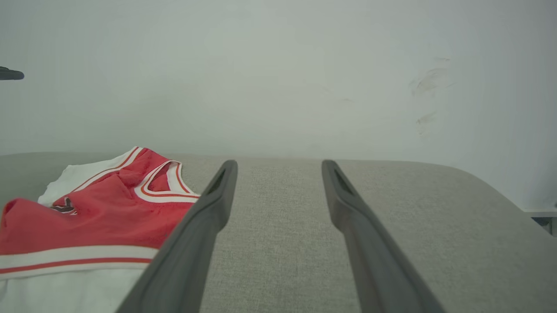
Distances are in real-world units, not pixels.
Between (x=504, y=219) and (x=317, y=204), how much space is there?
0.794 ft

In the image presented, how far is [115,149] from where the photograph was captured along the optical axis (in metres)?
0.66

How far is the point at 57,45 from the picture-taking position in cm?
53.2

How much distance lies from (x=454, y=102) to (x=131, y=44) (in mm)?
816

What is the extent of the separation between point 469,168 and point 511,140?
0.12 metres

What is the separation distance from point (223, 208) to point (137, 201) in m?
0.22

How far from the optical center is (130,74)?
0.55 metres

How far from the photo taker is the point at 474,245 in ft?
0.73

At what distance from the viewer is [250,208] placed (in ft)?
0.89

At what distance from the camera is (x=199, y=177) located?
0.34 meters

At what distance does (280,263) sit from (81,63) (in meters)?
0.72

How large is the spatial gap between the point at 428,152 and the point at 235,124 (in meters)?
0.54

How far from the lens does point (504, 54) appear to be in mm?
450

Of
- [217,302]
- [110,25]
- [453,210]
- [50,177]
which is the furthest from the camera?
[110,25]

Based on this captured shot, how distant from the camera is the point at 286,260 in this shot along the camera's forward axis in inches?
8.19

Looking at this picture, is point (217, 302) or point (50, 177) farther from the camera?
point (50, 177)

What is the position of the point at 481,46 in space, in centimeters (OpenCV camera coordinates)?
(45.9, -24.0, 44.9)

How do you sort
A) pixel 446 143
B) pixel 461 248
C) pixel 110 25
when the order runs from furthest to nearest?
pixel 446 143 → pixel 110 25 → pixel 461 248

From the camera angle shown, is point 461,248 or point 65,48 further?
point 65,48

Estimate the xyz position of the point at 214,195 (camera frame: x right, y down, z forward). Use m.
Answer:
(-0.025, 0.016, 0.084)

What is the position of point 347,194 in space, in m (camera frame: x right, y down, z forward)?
(0.028, 0.016, 0.085)

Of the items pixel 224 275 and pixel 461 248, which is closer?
pixel 224 275

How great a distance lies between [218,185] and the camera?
9.0 centimetres
